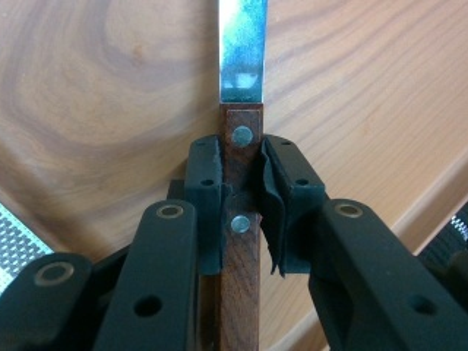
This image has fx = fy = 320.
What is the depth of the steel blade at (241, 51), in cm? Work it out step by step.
Real span ≈ 1.3 cm
Opposite edges: (220, 51), (263, 51)
Span in pixels = 263 − 220 = 43 px
Depth = focal length × real span / span in pixels = 320 × 1.3 / 43 = 9.7 cm
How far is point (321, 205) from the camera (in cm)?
7.9
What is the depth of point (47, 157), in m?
0.092
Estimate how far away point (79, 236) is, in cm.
9.9
